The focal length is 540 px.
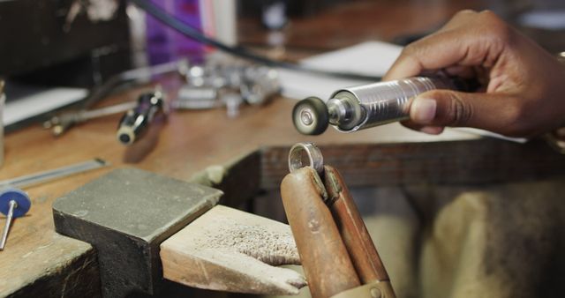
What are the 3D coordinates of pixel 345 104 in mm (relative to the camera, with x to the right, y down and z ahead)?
(45, -32, 389)

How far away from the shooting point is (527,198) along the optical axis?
2.12 ft

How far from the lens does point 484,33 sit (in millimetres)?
560

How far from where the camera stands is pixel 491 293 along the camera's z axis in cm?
62

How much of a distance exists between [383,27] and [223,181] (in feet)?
3.13

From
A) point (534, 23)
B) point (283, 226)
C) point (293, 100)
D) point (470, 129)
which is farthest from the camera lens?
point (534, 23)

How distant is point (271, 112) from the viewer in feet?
2.33

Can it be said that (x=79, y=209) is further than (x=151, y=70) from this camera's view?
No

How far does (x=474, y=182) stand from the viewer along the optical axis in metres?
0.63

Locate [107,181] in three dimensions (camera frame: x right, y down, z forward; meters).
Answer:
(-0.15, 0.03, 0.46)

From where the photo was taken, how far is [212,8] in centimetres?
106

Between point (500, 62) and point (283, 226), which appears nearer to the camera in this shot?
point (283, 226)

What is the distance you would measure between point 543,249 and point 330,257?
435mm

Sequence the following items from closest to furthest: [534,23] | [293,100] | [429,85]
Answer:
[429,85], [293,100], [534,23]

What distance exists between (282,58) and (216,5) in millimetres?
185

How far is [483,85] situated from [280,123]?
0.79 ft

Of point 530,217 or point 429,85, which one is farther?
point 530,217

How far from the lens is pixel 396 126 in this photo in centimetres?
65

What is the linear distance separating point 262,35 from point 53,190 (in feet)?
2.88

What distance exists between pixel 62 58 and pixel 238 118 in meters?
0.27

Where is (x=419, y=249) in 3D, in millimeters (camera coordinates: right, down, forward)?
(172, 126, 680)

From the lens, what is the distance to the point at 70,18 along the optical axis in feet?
2.46

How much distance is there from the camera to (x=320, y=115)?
36cm
